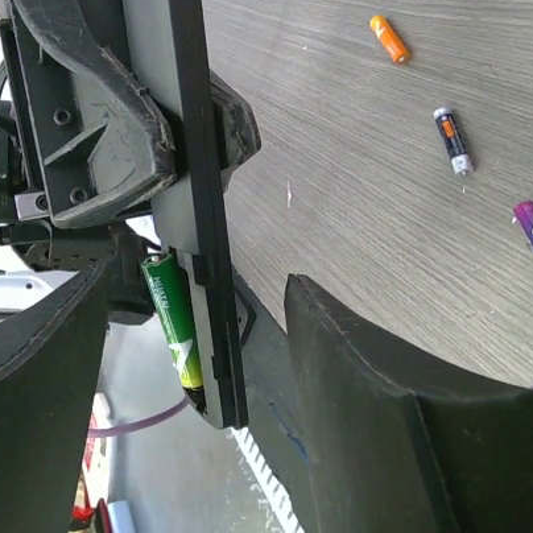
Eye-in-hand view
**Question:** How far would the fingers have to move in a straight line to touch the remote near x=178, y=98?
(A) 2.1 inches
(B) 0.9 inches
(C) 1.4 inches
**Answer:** A

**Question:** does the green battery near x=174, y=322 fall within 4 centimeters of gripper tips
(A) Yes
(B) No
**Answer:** A

